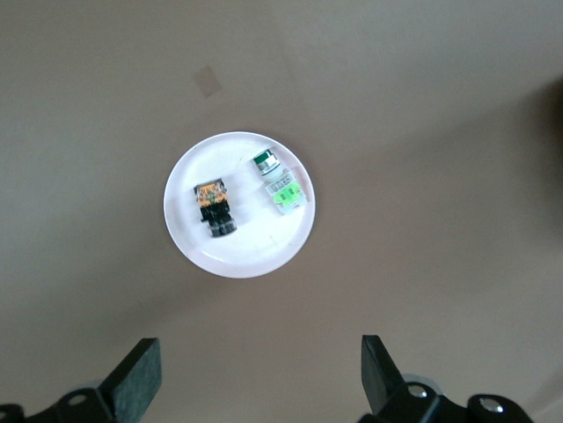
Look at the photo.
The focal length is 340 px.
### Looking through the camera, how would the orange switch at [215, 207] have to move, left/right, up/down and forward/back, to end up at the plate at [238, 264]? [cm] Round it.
Right: 2 cm, down: 7 cm, forward: 5 cm.

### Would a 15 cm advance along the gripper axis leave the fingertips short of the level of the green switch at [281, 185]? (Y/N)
Y.

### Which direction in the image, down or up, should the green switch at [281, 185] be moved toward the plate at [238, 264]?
Down.

